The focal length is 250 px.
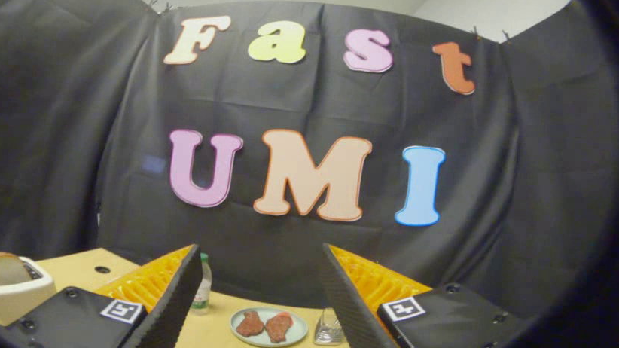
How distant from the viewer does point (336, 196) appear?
2.389ft

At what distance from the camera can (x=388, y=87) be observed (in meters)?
0.746

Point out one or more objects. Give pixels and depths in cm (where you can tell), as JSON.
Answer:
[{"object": "clear glass", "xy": [330, 328]}, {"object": "pale green plate", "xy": [268, 326], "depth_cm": 51.4}, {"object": "white toaster", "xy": [6, 294]}, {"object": "small bottle", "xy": [203, 286]}]

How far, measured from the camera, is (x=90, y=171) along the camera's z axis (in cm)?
69.9

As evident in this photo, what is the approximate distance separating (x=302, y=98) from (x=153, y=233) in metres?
0.764

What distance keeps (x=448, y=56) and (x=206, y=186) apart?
3.469ft

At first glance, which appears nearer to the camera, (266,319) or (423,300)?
(423,300)

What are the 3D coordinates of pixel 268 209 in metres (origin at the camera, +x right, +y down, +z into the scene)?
(-0.121, 0.126, 0.735)

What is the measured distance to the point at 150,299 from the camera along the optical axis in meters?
0.072

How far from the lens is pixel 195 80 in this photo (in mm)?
774

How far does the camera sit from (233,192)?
75.1 cm

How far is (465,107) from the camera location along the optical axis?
73.3 cm

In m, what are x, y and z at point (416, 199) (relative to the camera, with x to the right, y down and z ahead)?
(0.337, 0.097, 0.717)

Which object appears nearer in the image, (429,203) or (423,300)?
(423,300)

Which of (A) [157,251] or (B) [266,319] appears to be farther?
(A) [157,251]

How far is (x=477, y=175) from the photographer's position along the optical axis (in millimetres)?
713

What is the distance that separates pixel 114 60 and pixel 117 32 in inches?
6.51

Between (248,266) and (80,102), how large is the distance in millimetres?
944
